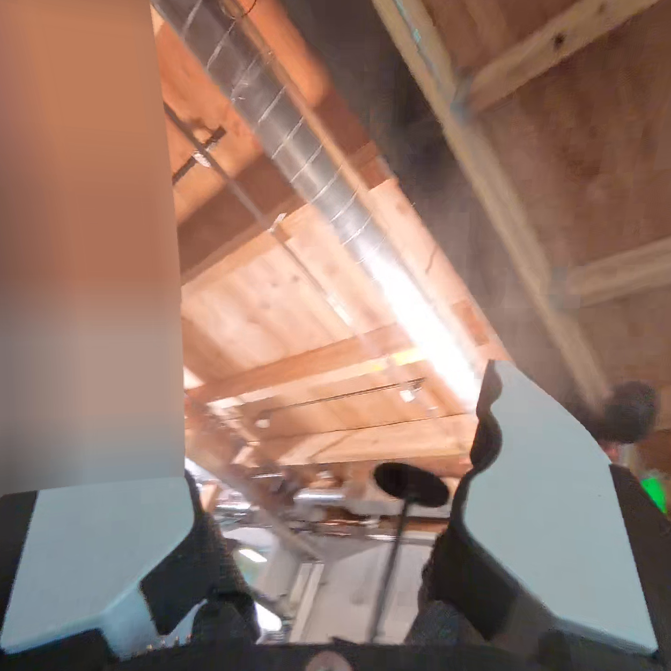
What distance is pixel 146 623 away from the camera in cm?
6.0

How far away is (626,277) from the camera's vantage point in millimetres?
2400

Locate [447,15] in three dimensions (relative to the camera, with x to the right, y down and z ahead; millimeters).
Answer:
(493, -1388, 2104)

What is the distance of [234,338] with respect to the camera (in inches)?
176.07

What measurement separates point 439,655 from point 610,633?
1.00 inches

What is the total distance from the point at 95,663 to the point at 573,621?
6.4cm

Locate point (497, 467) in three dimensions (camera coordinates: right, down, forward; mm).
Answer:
(32, 27, 83)

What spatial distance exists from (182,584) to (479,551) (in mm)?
48

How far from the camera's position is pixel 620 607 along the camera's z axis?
0.058m

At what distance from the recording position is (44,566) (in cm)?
6.1

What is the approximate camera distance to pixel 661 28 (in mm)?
1900

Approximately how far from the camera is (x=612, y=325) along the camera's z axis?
2914mm

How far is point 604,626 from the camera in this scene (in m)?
0.055

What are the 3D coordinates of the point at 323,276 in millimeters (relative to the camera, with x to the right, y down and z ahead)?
(-97, -419, 3436)

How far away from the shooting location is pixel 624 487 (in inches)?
3.10
